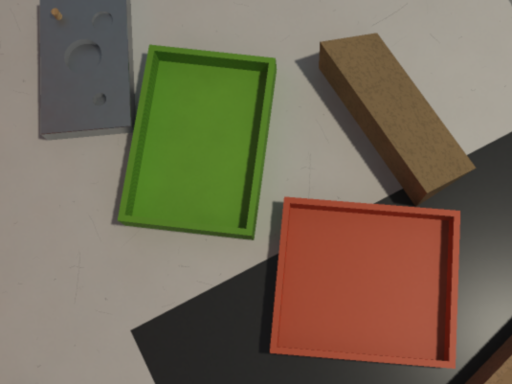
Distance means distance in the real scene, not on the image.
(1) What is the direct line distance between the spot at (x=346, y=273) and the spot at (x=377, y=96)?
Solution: Approx. 14 cm
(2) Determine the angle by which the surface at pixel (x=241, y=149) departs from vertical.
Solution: Approx. 90°
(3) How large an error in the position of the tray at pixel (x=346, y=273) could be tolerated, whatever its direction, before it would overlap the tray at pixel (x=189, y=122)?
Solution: Approx. 2 cm
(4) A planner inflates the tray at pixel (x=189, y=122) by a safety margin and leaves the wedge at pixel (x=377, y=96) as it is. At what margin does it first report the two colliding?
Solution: Approx. 3 cm
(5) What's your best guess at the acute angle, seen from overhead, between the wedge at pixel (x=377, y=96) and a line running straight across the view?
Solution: Approx. 58°
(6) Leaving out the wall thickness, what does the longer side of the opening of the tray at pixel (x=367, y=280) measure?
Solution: Approx. 12 cm
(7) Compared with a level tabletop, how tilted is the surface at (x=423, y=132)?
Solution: Approx. 36°
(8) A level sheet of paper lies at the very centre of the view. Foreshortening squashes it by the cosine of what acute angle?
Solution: Approx. 15°
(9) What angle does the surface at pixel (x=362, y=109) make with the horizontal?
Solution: Approx. 89°
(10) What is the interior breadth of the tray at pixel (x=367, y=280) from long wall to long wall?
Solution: Approx. 11 cm
